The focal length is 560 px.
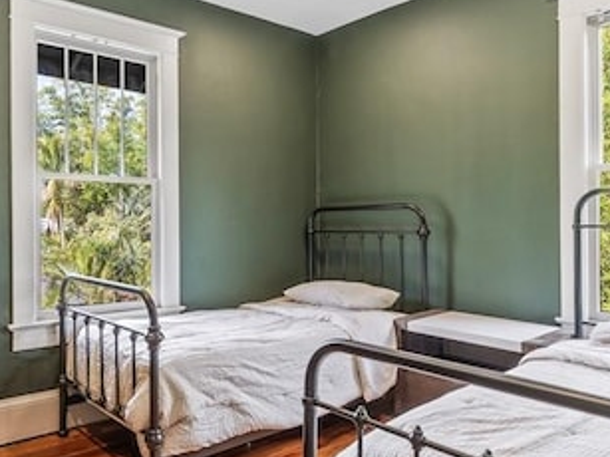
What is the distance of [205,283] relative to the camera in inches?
146

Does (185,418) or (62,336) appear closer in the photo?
(185,418)

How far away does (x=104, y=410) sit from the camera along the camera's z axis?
2564 mm

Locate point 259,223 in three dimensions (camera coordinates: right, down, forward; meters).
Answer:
(-0.35, -0.04, 4.04)

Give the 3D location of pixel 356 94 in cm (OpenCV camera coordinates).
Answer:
(36, -99, 417)

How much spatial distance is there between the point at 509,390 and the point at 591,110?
2488mm

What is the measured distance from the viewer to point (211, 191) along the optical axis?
3751mm

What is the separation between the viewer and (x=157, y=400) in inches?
87.8

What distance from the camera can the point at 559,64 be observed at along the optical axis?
3.16m

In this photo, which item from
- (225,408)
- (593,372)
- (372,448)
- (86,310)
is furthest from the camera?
(86,310)

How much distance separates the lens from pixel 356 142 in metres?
4.17

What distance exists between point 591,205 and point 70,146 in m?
2.86

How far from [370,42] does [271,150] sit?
41.1 inches

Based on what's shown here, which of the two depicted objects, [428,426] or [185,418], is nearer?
[428,426]

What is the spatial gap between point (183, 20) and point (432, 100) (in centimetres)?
170

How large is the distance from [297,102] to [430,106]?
1.06 meters

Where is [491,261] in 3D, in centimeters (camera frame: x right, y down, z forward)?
(109, 19, 346)

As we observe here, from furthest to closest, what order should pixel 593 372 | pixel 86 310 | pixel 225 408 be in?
1. pixel 86 310
2. pixel 225 408
3. pixel 593 372

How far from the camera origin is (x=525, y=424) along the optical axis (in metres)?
1.51

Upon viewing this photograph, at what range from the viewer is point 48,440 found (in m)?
2.83

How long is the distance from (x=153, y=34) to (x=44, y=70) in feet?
2.36

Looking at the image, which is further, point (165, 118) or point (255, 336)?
point (165, 118)

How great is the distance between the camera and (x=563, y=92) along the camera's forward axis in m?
3.14
